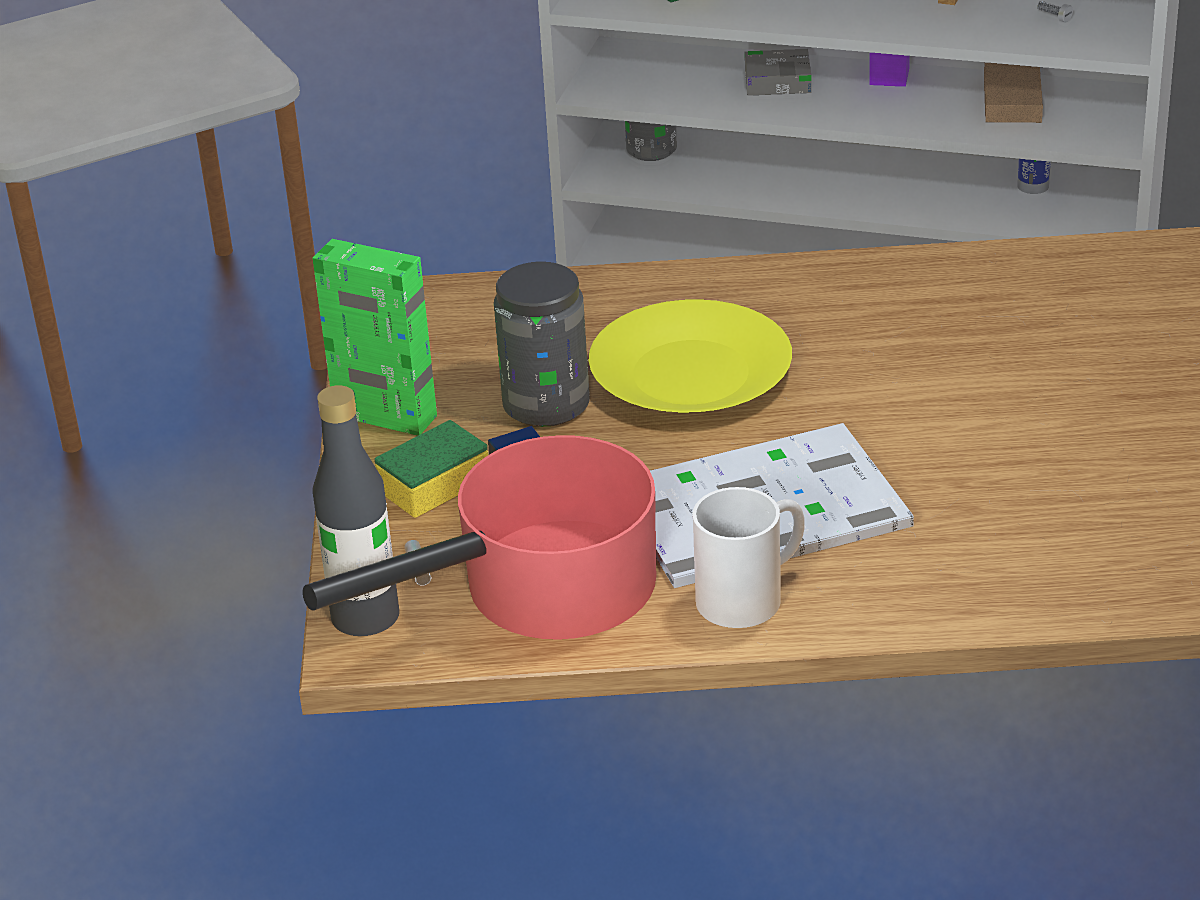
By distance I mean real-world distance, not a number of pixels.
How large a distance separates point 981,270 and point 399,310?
25.30 inches

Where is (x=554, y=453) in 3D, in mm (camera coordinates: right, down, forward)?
(-40, 3, 2234)

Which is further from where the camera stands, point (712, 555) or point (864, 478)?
point (864, 478)

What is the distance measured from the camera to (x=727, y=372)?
245.7 cm

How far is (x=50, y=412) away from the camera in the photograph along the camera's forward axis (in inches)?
141.80

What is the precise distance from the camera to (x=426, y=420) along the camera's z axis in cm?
240.7

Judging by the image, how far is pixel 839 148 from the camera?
3536 mm

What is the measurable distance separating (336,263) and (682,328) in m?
0.38

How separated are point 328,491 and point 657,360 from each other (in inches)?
19.79

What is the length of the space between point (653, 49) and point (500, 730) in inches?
41.45

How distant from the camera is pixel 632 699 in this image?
3037 millimetres

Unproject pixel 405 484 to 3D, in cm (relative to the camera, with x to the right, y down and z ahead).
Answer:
(-17.7, 3.1, 227.9)

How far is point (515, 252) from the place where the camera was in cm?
389.7

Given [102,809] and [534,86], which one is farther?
[534,86]

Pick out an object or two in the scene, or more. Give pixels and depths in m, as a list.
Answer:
- plate [690, 355]: 2.484 m
- jar [541, 344]: 2.342 m

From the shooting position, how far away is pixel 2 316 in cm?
381.9

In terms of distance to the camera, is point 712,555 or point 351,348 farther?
point 351,348

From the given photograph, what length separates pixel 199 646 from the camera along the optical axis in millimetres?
3159
